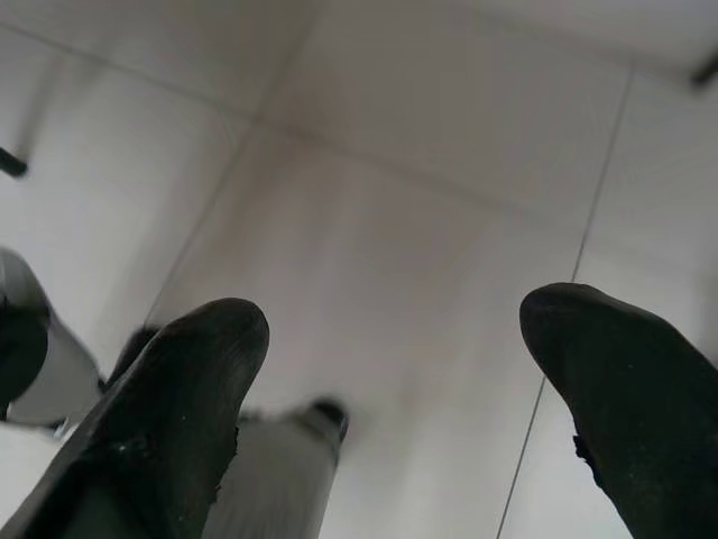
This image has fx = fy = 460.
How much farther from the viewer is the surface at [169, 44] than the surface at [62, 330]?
About 17.9 inches.
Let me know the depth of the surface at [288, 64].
The depth is 32.6 inches.
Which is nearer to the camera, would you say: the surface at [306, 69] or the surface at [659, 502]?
That would be the surface at [659, 502].
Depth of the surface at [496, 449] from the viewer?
It's 22.8 inches away.
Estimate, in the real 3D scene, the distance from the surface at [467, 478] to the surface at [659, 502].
It's about 22.4 inches.
